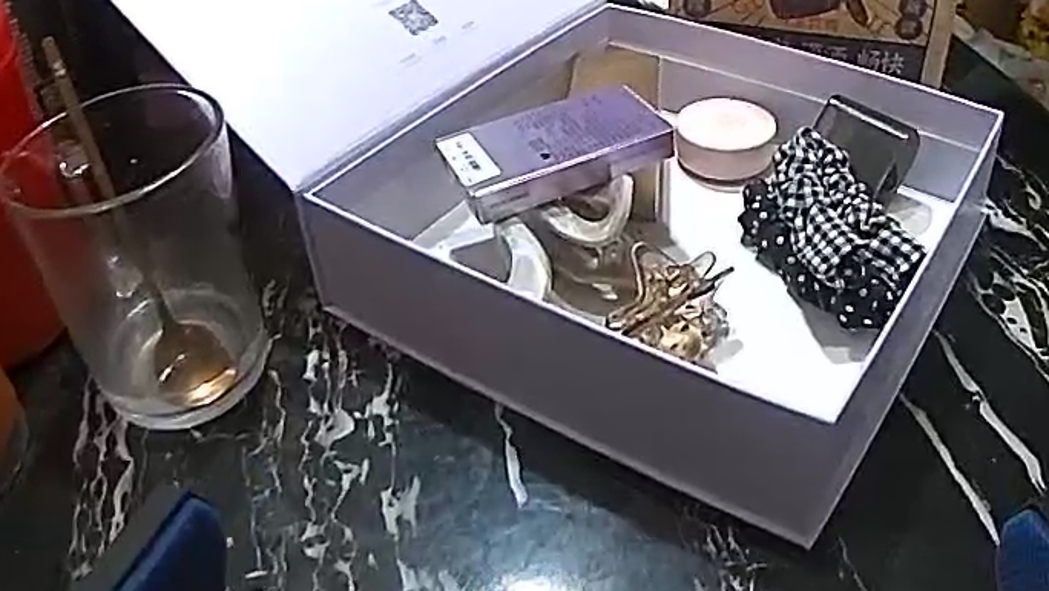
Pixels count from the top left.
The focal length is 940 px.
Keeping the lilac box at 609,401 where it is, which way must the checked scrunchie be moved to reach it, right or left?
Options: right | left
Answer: left
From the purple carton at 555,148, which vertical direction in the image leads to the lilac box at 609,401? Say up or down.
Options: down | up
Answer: down
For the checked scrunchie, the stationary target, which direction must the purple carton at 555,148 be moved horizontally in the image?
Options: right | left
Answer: right
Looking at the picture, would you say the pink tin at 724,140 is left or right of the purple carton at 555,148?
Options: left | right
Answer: right
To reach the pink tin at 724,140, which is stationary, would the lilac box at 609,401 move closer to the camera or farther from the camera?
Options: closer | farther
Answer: farther
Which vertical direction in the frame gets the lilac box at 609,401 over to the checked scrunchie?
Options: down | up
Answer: up
